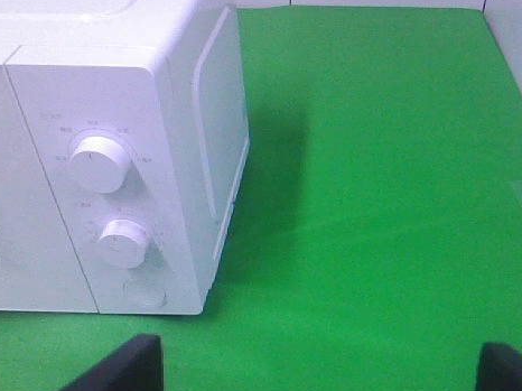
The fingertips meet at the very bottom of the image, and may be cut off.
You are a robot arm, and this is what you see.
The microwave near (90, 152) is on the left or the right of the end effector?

The answer is left.

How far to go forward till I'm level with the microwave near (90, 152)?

26.8 centimeters ahead.

